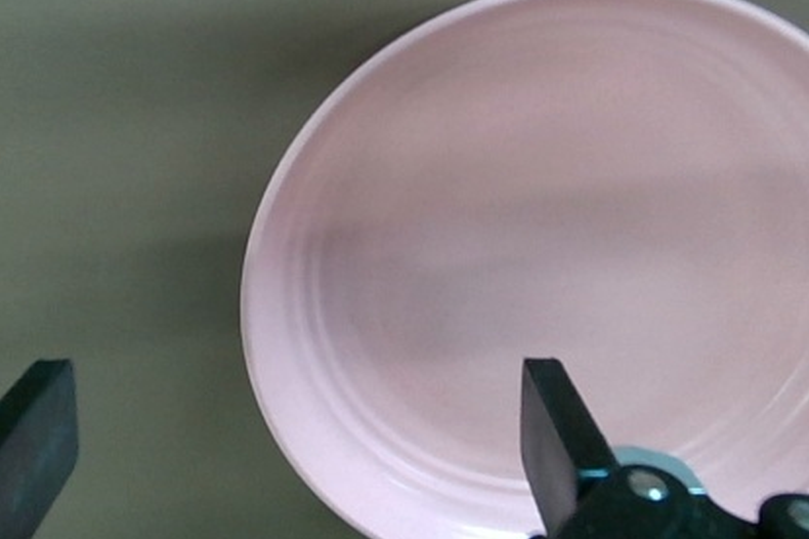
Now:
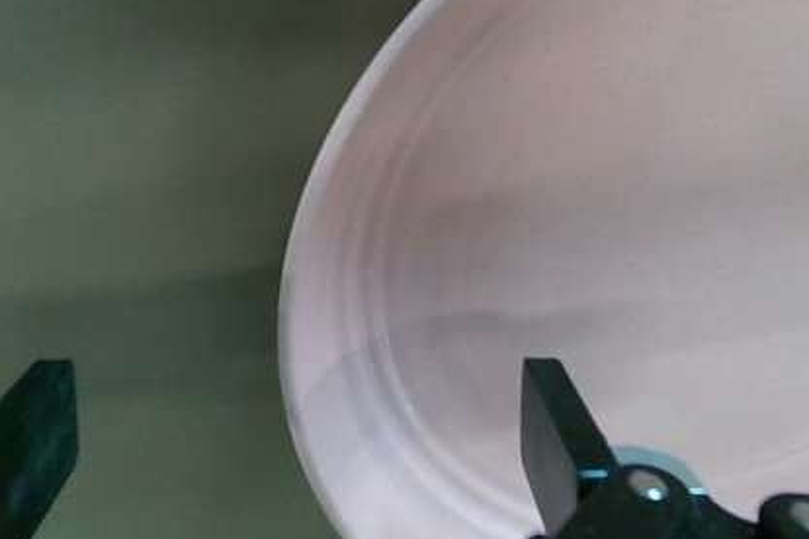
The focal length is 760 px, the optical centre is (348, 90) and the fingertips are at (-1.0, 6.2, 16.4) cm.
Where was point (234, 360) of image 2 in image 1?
[200, 314]
